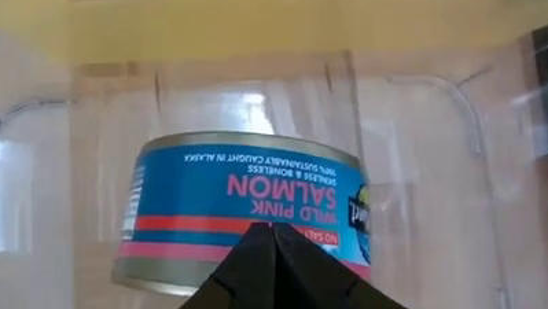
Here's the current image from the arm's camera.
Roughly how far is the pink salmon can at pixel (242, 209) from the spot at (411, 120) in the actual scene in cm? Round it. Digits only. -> 13
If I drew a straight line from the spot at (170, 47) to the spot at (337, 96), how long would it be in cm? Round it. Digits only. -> 8
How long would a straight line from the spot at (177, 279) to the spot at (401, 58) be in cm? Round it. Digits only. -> 16
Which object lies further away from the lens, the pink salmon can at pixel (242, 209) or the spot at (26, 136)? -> spot at (26, 136)
